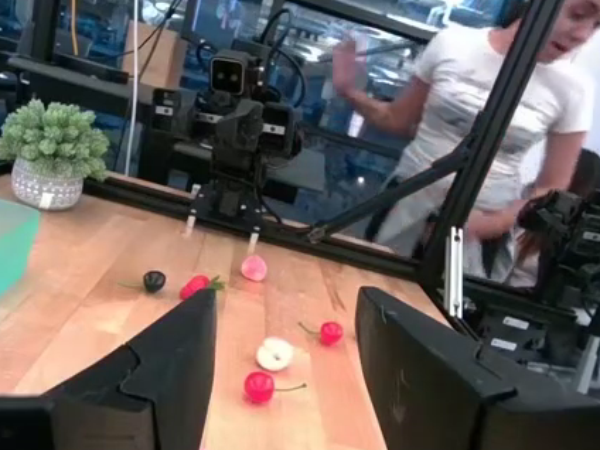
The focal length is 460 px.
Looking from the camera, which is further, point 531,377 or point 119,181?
point 119,181

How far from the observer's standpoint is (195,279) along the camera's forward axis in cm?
50.3

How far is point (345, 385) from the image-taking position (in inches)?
17.62

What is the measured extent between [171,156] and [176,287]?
0.649 metres

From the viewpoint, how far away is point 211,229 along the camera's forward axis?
749mm

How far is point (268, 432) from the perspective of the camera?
1.149 ft

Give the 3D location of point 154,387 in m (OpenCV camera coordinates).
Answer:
(-0.020, 0.023, 0.062)

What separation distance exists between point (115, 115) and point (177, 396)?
1.132m

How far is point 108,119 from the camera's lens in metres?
1.087

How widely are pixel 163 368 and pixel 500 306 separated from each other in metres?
0.872

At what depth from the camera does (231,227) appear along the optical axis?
755 millimetres

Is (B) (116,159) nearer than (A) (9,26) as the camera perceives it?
Yes

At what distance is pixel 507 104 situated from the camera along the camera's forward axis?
0.760 m

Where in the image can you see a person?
(479, 101)

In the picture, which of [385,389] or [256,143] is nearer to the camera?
[385,389]

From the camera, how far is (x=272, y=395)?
1.292 ft

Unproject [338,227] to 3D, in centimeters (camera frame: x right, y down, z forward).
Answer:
(6.4, 0.4, 79.9)

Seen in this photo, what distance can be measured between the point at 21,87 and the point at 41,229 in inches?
29.70
